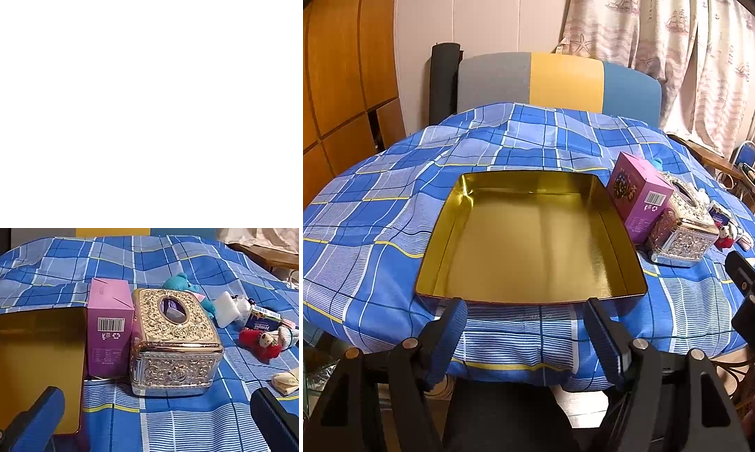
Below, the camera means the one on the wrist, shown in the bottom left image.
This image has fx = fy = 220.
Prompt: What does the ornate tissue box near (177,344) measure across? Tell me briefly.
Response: 11.4 cm, roughly.

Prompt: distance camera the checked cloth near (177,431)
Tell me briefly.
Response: Its depth is about 26.6 cm.

